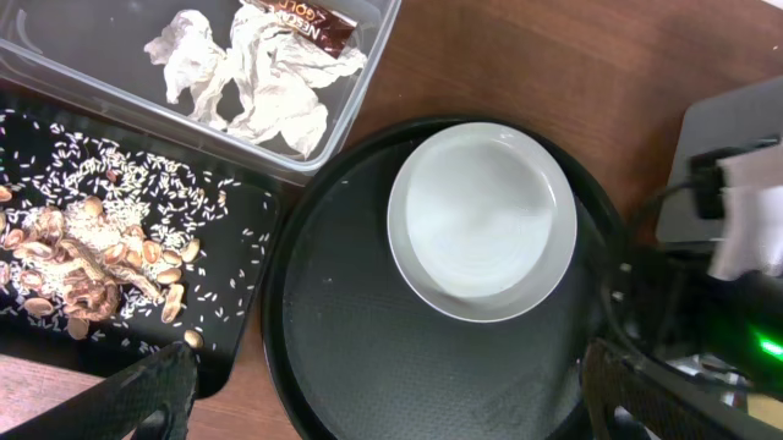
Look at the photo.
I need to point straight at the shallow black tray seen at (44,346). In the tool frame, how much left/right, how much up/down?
left: 28.1 cm, down: 15.9 cm

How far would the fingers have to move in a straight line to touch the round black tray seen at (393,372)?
~29.4 cm

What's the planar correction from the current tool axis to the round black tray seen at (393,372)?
right: 0.1 cm, down: 21.7 cm

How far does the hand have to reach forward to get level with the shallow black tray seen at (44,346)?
~16.9 cm

